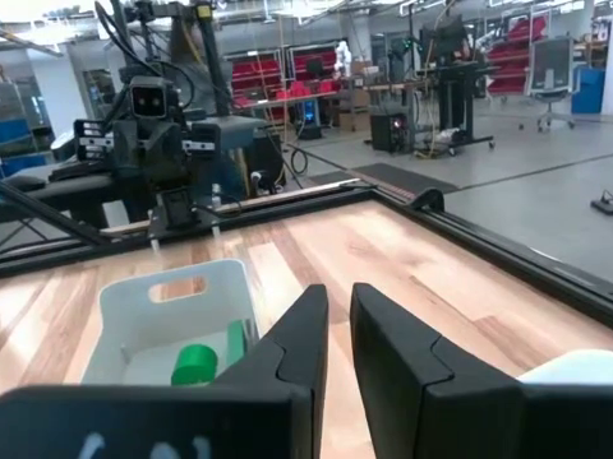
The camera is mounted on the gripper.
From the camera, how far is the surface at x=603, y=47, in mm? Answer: 4946 mm
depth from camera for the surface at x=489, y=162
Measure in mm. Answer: 4212 mm
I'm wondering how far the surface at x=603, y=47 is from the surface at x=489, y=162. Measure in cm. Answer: 236.2 cm
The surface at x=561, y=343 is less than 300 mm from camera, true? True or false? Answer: False
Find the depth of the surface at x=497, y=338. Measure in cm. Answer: 37.1 cm
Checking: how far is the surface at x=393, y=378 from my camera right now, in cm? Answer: 7.1 cm
